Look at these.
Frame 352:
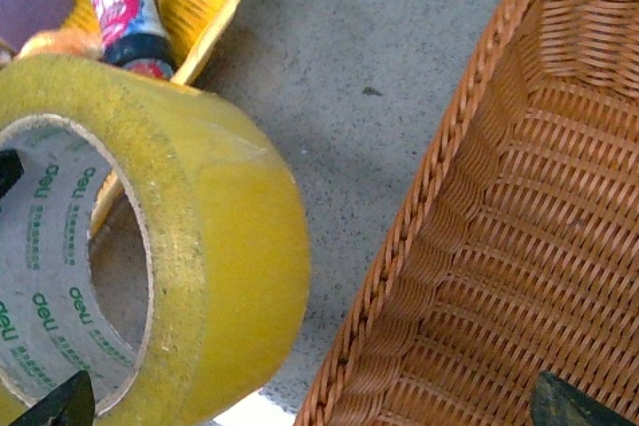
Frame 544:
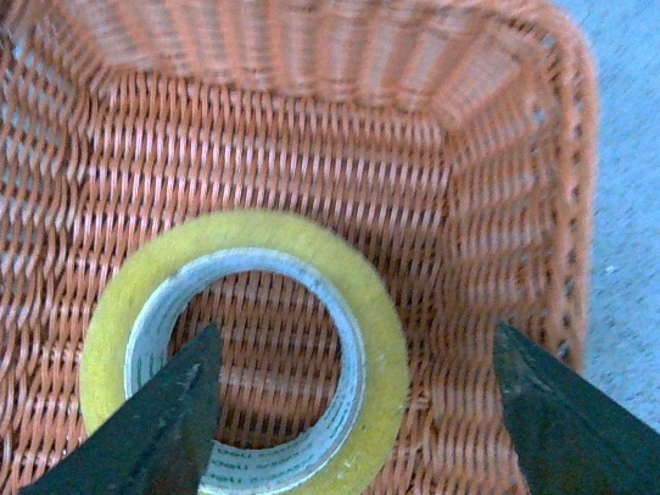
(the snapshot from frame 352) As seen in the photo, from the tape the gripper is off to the right.
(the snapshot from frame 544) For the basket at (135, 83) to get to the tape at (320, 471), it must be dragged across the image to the right.
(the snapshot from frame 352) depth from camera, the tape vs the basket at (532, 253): closer
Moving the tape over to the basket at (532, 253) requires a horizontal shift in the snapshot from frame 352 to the right.
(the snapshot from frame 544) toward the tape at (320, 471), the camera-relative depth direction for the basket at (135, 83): closer
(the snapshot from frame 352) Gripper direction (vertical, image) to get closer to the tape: up.
